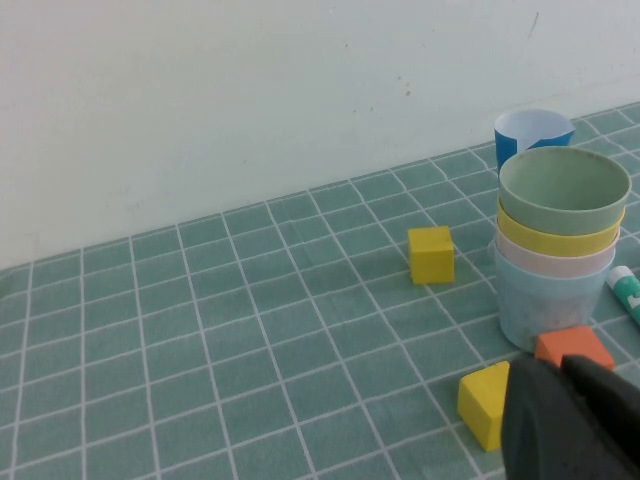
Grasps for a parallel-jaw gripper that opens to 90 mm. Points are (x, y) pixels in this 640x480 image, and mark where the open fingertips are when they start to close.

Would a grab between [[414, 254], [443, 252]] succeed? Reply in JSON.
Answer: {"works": false, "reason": "too_narrow"}

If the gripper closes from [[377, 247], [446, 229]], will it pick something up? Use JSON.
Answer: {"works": false, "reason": "misses"}

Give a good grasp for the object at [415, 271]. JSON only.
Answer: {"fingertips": [[397, 266], [463, 262]]}

